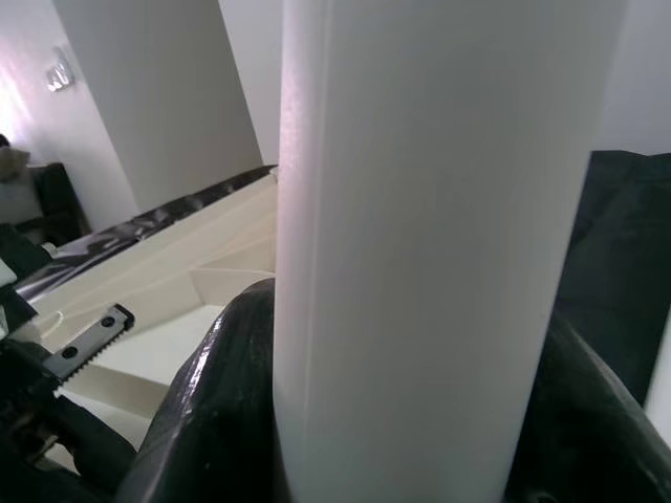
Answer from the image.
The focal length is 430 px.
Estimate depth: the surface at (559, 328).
about 6.3 cm

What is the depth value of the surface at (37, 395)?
about 18.2 cm

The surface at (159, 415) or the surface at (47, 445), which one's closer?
the surface at (159, 415)

